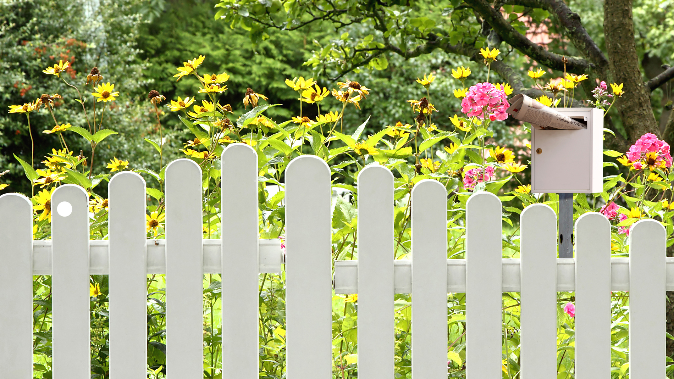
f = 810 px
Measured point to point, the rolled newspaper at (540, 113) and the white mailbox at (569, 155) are 0.22 metres apart.
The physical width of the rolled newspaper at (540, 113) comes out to 0.07 metres.
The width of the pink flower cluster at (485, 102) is 0.14 metres.
